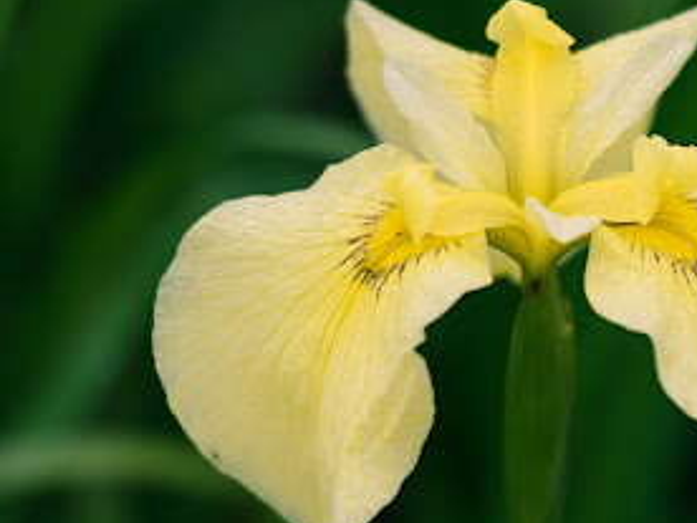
the iris petal at (311, 342) width	4.5 cm
depth reading for the iris petal at (311, 342)	30.6 cm
